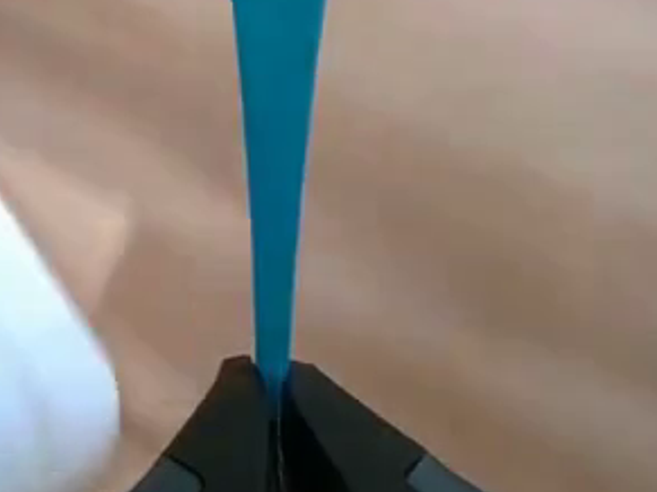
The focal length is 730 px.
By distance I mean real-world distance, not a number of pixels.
How far is it from the spot at x=608, y=290 over to the spot at x=168, y=46? Roughly is fine. Answer in a sentence.

In the real scene, the spot at x=608, y=290 and the spot at x=168, y=46 are separated by 0.13 metres, point to point.

Distance of the spot at x=168, y=46 from the lens? Roughly is fine. Answer in a sentence.

Seen from the camera, the spot at x=168, y=46 lies at a depth of 0.20 metres.

From the camera, how far is the spot at x=547, y=359? Roughly is fine. Answer in a sentence.

The spot at x=547, y=359 has a depth from the camera of 0.18 metres.

